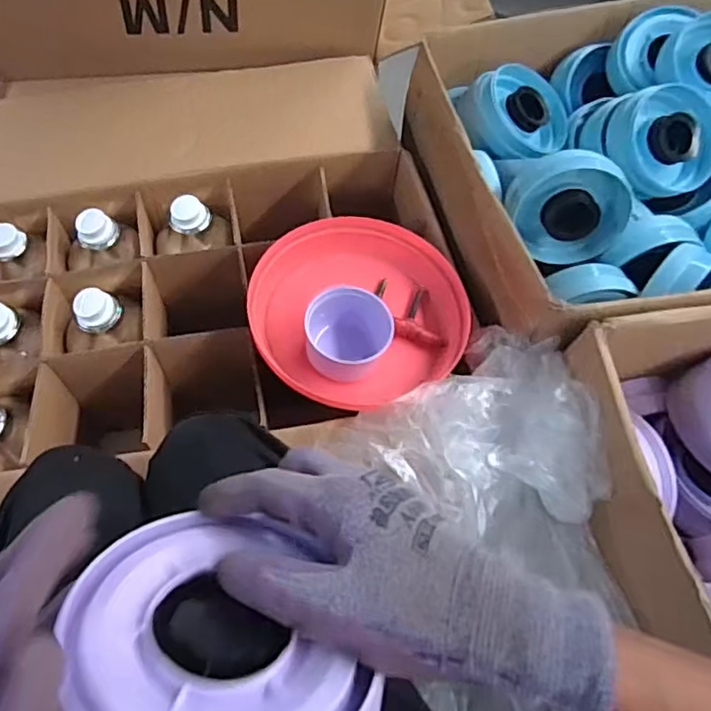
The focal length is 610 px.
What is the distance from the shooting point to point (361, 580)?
0.26m

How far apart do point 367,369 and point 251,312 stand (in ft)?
0.45

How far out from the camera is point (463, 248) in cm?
73.8

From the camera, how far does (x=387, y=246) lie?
2.372ft

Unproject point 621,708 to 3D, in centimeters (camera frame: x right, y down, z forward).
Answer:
(9.0, 12.0, 25.0)

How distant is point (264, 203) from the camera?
32.98 inches

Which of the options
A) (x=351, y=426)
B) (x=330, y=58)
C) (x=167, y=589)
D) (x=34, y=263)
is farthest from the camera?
(x=330, y=58)

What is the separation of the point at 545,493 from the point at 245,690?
0.41 m

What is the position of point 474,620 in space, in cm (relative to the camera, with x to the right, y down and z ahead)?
(4.1, 9.6, 25.4)

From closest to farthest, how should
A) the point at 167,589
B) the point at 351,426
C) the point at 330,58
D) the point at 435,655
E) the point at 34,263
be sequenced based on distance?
the point at 435,655
the point at 167,589
the point at 351,426
the point at 34,263
the point at 330,58

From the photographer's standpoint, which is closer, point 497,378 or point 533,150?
point 497,378

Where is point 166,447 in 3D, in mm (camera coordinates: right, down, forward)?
(-141, 66, 450)

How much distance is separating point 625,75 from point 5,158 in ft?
2.66

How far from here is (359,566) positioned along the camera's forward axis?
259 mm

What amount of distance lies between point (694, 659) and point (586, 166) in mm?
578

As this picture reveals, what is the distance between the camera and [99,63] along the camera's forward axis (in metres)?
0.81

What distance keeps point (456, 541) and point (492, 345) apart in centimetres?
38.4

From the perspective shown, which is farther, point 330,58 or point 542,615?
point 330,58

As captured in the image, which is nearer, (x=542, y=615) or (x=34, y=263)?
(x=542, y=615)

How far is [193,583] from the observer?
283 mm

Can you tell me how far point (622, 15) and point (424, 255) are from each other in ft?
1.55

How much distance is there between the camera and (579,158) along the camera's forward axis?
2.350 feet

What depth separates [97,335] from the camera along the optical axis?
69.8 cm
